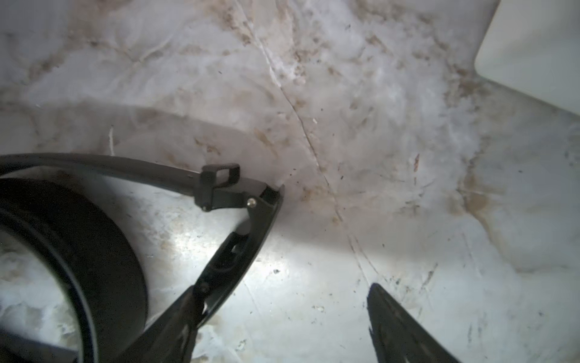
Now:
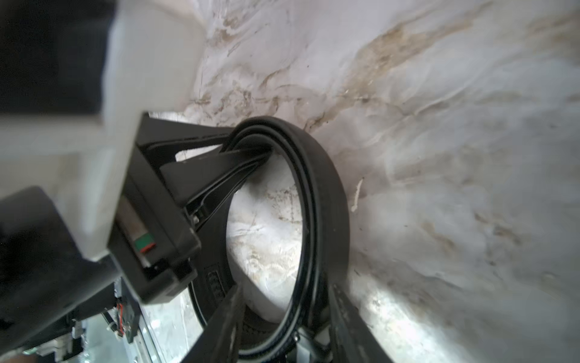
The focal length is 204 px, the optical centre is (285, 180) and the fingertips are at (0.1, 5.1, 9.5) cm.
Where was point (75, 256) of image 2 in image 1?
out of view
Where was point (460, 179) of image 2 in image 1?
[182, 115]
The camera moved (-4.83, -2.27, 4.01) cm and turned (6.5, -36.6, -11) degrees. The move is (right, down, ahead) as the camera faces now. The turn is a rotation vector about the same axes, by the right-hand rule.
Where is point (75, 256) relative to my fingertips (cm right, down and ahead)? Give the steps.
In image 1: out of view, so can't triangulate
Depth by eye ≈ 8.1 cm
Right of the camera ≈ -8.4 cm
Down from the camera ≈ 2.8 cm
From the fingertips = (right, down, depth) - fingertips = (-8.4, 2.8, 8.1) - (0.1, 5.1, 9.5) = (-8.5, -2.3, -1.4) cm
Between the fingers? no
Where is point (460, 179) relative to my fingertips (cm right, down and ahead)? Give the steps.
In image 1: (182, 115)
Lens distortion: small
Without the rotation = (182, 115) rotated by (-6.5, 36.6, 11) degrees = (331, 140)
Parallax in x = 331 - 460 = -129 px
Pixels from centre = 331 - 285 = 46 px
Depth = (focal length · move right - pixels from centre · move ahead) / parallax = (204 · (-4.83) - 46 · 4.01) / (-129) = (-985.32 - 184.46) / (-129) = -1169.78 / (-129) = 9.1 cm
Right of the camera = (x - centre x) · depth / focal length = (460 - 285) · 9.1 / 204 = 7.8 cm
Down from the camera = (y - centre y) · depth / focal length = (179 - 180) · 9.1 / 204 = 0.0 cm
From the fingertips = (right, down, depth) - fingertips = (7.8, 0.0, 9.1) - (0.1, 5.1, 9.5) = (7.7, -5.1, -0.4) cm
Between the fingers? no
